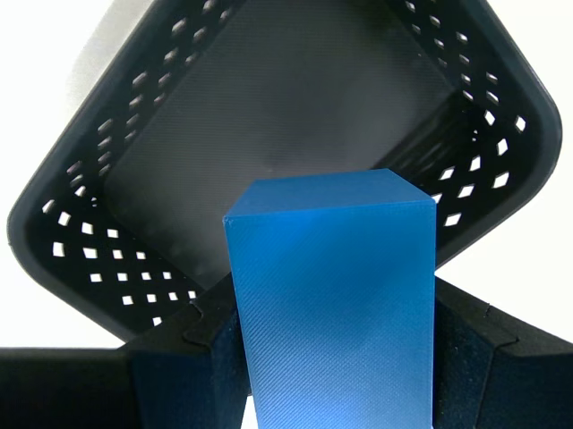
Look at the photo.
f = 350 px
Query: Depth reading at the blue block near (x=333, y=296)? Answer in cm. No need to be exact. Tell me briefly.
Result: Depth: 7 cm.
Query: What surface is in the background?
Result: The background is a plain, bright white surface.
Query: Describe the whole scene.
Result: A black gripper at the bottom of the view holds a blue, box-shaped object with a finely ridged face. Behind it is a dark, empty-looking basket with rounded corners and rows of small holes in its sides, turned at an angle. The surroundings are bright white, with a soft grey shadow at the upper left.
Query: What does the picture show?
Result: A blue block is held between black gripper fingers above a dark basket with perforated sides.
